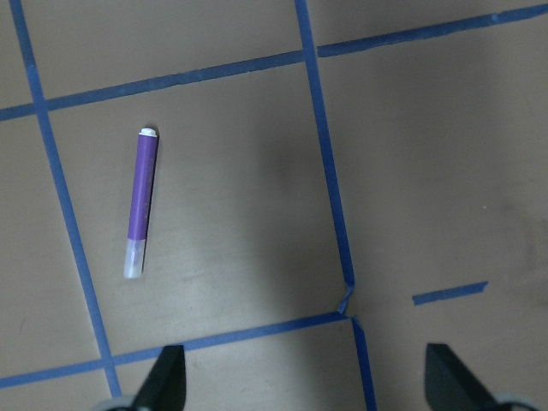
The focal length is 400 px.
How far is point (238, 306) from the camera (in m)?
0.375
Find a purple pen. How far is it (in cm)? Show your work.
Location: (147, 145)
Endpoints: (131, 277), (149, 128)
Apparent size = √((149 − 131)² + (277 − 128)²) = 150 px
True size ≈ 13.7 cm
Depth = focal length × true size / apparent size = 400 × 13.7 / 150 = 36.5 cm
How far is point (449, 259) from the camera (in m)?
0.374
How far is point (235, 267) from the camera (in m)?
0.370
